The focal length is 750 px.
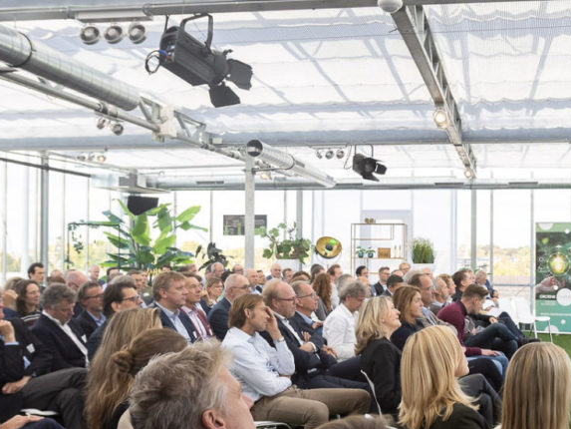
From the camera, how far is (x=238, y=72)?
6.12 meters

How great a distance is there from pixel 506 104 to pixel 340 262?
10.7 meters

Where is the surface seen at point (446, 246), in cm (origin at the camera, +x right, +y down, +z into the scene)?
(415, 83, 1893)

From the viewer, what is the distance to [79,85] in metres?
6.63

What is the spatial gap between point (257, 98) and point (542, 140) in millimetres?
4632

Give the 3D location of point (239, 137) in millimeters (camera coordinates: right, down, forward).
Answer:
(-651, -1141, 11410)

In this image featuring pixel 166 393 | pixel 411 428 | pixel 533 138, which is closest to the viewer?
pixel 166 393

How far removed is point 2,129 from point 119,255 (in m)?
3.29

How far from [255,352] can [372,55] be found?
3.21 m

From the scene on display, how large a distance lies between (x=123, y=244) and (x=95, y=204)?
5.95 meters

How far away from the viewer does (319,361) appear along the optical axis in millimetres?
6411

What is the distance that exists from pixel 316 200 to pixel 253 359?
1547cm

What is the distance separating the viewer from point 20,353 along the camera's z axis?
5114mm

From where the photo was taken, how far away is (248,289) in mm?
6191

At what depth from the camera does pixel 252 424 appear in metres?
2.10

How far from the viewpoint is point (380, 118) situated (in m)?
10.5

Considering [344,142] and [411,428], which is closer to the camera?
[411,428]

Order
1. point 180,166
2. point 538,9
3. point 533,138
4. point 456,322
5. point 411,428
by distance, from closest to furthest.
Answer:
point 411,428 → point 538,9 → point 456,322 → point 533,138 → point 180,166

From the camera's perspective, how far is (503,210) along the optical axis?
60.5 ft

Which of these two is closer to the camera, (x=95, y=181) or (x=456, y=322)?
(x=456, y=322)

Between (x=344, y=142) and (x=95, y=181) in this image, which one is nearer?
(x=344, y=142)

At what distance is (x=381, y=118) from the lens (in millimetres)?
10457

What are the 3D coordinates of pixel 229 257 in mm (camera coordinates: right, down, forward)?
(-1334, 1095, 18877)
